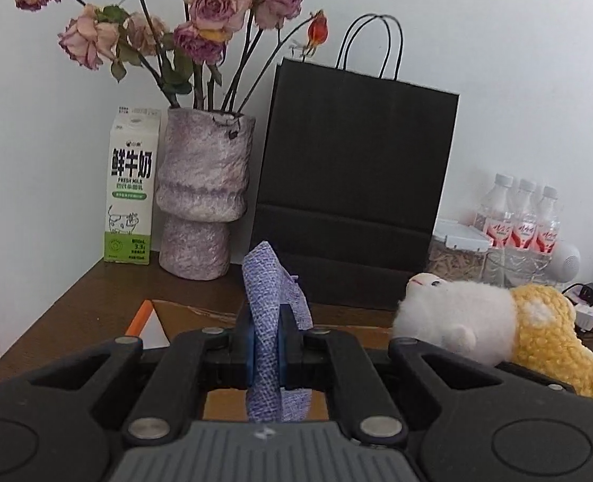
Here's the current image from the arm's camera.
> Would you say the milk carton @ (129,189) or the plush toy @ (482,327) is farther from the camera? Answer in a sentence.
My answer is the milk carton.
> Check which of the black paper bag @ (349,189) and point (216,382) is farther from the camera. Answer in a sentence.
I think the black paper bag @ (349,189).
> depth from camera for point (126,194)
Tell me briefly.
Somewhere near 53.7 cm.
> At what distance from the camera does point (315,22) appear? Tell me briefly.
Looks like 37.8 cm.
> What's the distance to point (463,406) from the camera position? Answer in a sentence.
That's 6.5 cm.
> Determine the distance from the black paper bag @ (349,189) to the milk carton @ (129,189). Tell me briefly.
Just about 31.5 cm.
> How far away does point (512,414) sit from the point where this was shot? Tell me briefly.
About 6.0 cm from the camera.
